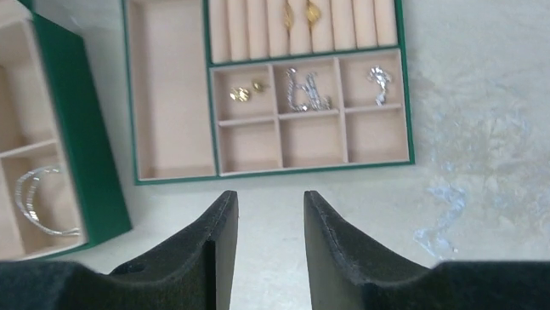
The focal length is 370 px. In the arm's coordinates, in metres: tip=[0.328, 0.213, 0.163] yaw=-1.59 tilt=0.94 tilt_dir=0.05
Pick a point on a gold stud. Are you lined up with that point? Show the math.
Gold stud: at (238, 94)
Where the gripper would land if lowered vertically: (289, 186)
Error right in the picture ≈ -0.040 m
Error up in the picture ≈ 0.074 m
Picture right, in the arm's axes = (cos(yaw), sin(yaw)) = (cos(-1.59), sin(-1.59)) = (-0.019, -1.000)
Picture up, in the arm's axes = (-sin(yaw), cos(yaw)) = (1.000, -0.019)
Move = error right × picture right + error up × picture up = -0.040 × (-0.019, -1.000) + 0.074 × (1.000, -0.019) = (0.075, 0.039) m
New position = tip + move = (0.328, 0.213) + (0.075, 0.039) = (0.403, 0.252) m
Distance to move = √(0.075² + 0.039²) = 0.085 m
Lined up (within 0.02 m)? 0.085 ≥ 0.02, so no
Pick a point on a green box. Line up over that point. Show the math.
Green box: at (205, 137)
Where the gripper would land if lowered vertically: (289, 186)
Error right in the picture ≈ -0.069 m
Error up in the picture ≈ 0.041 m
Picture right, in the arm's axes = (cos(yaw), sin(yaw)) = (cos(-1.59), sin(-1.59)) = (-0.019, -1.000)
Picture up, in the arm's axes = (-sin(yaw), cos(yaw)) = (1.000, -0.019)
Move = error right × picture right + error up × picture up = -0.069 × (-0.019, -1.000) + 0.041 × (1.000, -0.019) = (0.042, 0.068) m
New position = tip + move = (0.328, 0.213) + (0.042, 0.068) = (0.370, 0.281) m
Distance to move = √(0.042² + 0.068²) = 0.080 m
Lined up already (within 0.02 m)? 0.080 ≥ 0.02, so no
